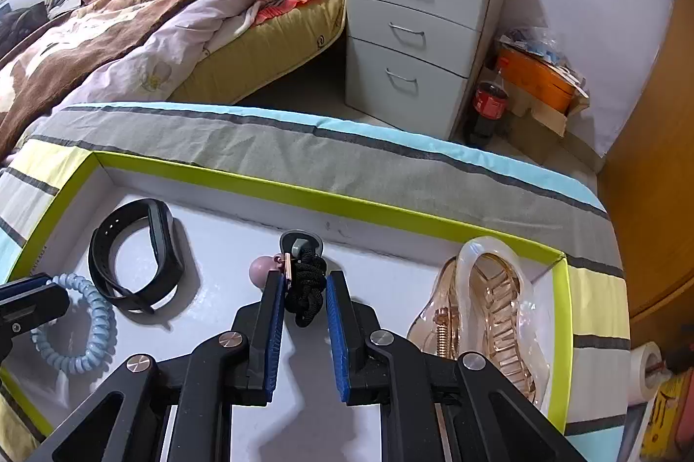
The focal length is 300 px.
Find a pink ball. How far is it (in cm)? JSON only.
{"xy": [262, 264], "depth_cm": 12.9}
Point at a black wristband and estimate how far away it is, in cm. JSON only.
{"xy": [167, 278], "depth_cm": 12.7}
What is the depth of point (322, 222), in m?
0.142
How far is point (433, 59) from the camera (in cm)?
67.7
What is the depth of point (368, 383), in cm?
6.6
